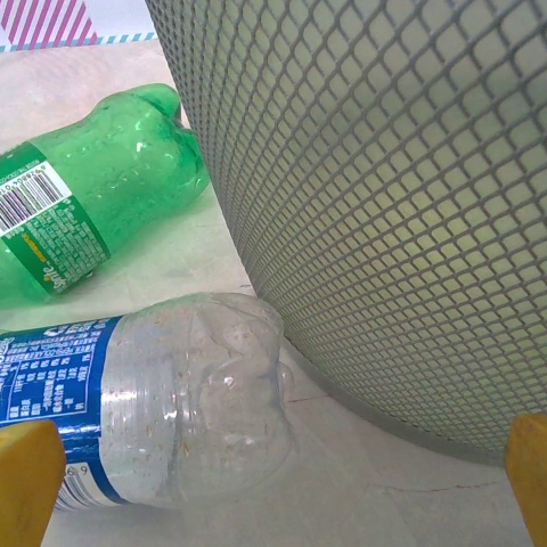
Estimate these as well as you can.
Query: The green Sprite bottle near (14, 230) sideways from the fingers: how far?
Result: 0.101 m to the left, more or less.
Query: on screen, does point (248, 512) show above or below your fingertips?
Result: Point (248, 512) appears below the fingertips in the image.
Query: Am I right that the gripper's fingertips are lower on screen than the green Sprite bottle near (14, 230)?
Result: Yes.
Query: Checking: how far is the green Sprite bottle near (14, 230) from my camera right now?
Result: 0.168 m, roughly.
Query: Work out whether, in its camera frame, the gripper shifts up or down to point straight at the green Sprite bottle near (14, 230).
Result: Up.
